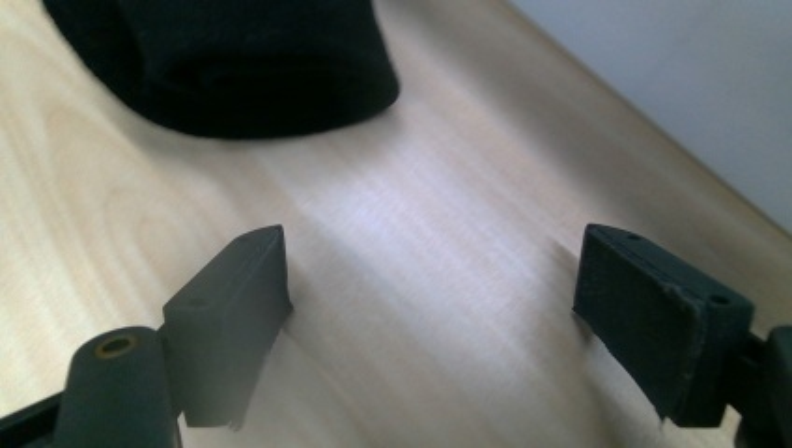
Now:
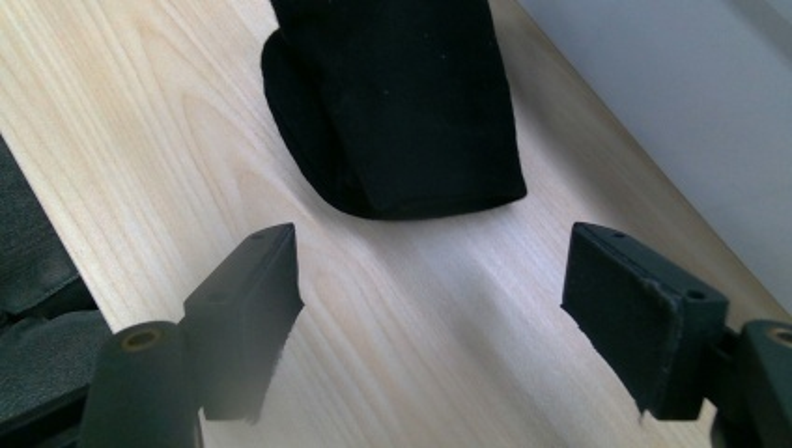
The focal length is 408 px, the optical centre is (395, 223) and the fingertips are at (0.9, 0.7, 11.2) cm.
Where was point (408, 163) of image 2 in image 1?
[200, 15]
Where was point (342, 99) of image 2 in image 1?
out of view
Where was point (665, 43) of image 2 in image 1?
out of view
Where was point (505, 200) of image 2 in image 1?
[377, 100]
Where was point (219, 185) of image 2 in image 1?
[21, 127]
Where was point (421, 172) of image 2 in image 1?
[218, 25]
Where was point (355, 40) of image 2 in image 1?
out of view
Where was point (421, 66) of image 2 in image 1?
out of view
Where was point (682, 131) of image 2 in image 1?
out of view
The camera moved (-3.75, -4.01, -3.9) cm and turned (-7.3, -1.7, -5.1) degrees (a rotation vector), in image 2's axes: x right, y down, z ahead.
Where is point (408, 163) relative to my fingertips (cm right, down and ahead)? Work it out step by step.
Match in image 1: (200, 15)
Lens distortion: small
Corrected for the turn = (200, 15) rotated by (7.3, 1.7, 5.1) degrees = (222, -70)
Disparity in y = -70 − 163 = -233 px
Pixels from centre = -70 − 223 = -293 px
Depth = (focal length × move down − pixels from centre × move ahead) ÷ disparity = (408 × (-4.01) − (-293) × (-3.9)) ÷ (-233) = (-1636.08 − 1142.7) ÷ (-233) = -2778.78 ÷ (-233) = 11.9 cm
Right of the camera = (x − centre x) × depth ÷ focal length = (408 − 395) × 11.9 ÷ 408 = 0.4 cm
Down from the camera = (y − centre y) × depth ÷ focal length = (163 − 223) × 11.9 ÷ 408 = -1.8 cm
From the fingertips = (right, down, depth) − fingertips = (0.4, -1.8, 11.9) − (0.9, 0.7, 11.2) = (-0.5, -2.5, 0.7) cm
Between the fingers? no
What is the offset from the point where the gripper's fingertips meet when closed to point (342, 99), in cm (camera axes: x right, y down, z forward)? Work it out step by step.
Match in image 1: out of view, so can't triangulate
Estimated depth ≈ 12.5 cm
Right of the camera = (x − centre x) × depth ÷ focal length = (342 − 395) × 12.5 ÷ 408 = -1.6 cm
Down from the camera = (y − centre y) × depth ÷ focal length = (99 − 223) × 12.5 ÷ 408 = -3.8 cm
From the fingertips = (right, down, depth) − fingertips = (-1.6, -3.8, 12.5) − (0.9, 0.7, 11.2) = (-2.5, -4.5, 1.3) cm
Between the fingers? no
